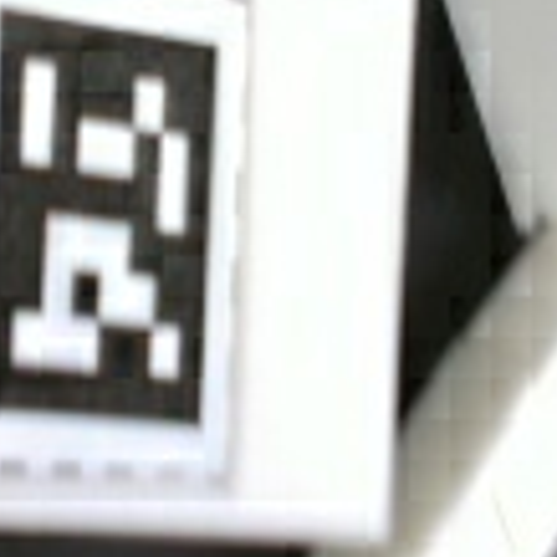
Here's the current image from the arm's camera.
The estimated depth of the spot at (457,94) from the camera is 0.214 metres.
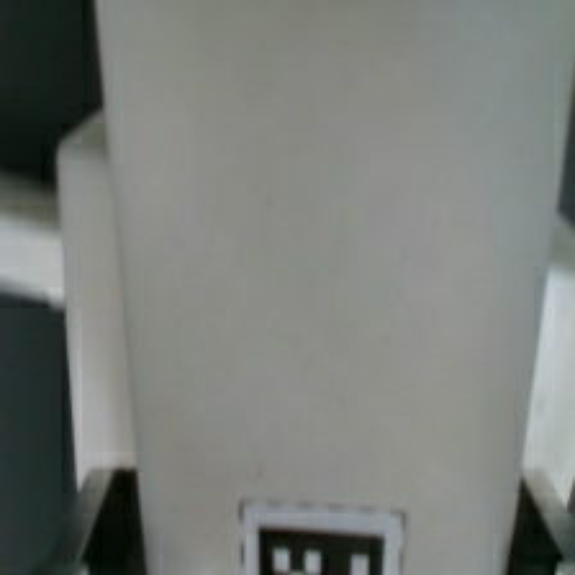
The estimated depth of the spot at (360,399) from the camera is 0.062 metres.
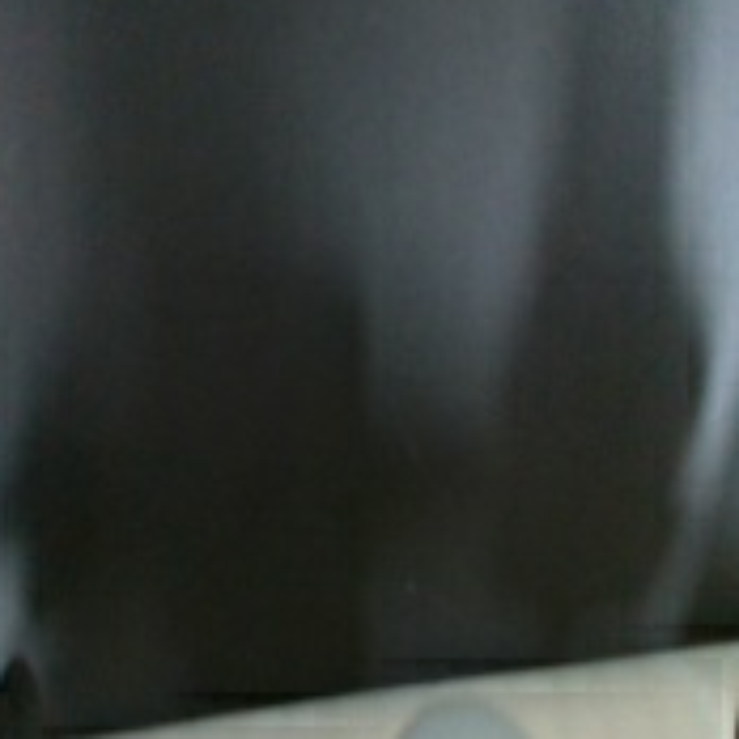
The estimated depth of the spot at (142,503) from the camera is 0.081 metres.
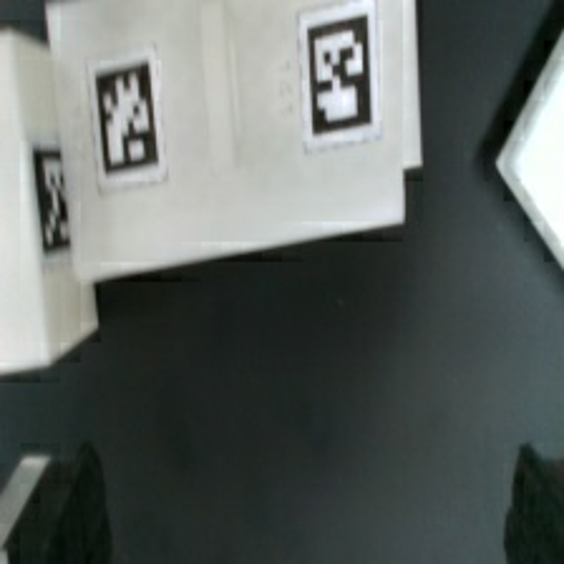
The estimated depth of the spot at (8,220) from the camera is 0.129 metres.
